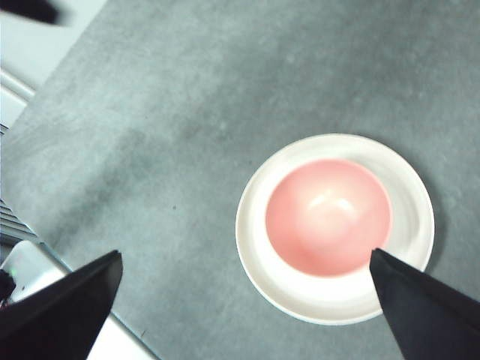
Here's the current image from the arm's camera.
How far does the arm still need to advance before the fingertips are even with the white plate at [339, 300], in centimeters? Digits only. 16.4
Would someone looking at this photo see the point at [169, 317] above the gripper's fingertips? no
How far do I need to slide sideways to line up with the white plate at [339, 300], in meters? right: 0.091
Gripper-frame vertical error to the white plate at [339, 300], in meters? down: 0.160
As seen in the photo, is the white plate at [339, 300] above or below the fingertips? below
